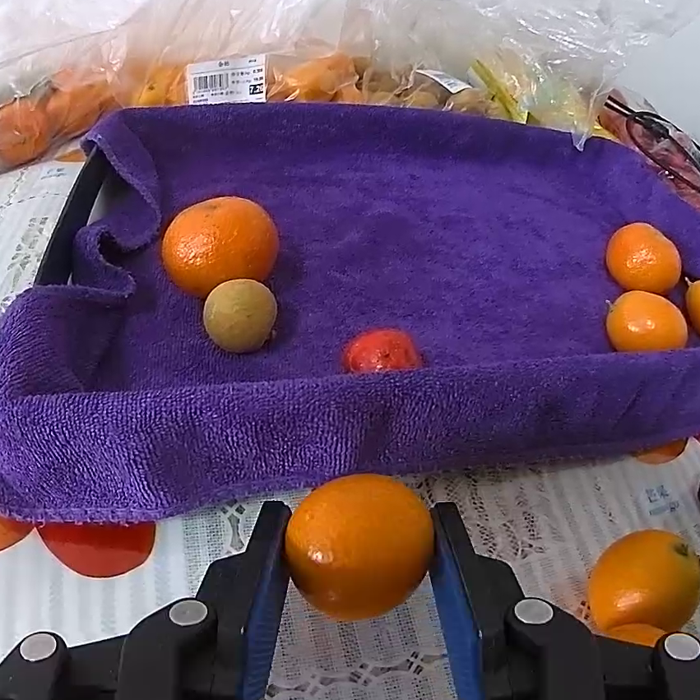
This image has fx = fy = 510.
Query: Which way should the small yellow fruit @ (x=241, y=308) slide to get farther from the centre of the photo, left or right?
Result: left
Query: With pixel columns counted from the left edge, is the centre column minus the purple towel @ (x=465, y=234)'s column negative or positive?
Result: negative
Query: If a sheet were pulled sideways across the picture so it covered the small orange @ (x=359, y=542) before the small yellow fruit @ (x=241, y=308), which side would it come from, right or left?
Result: right
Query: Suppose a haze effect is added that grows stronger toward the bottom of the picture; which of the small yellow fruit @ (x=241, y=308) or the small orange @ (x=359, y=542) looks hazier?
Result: the small orange
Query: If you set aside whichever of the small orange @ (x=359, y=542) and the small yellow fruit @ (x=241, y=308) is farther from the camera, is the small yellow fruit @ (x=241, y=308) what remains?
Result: no
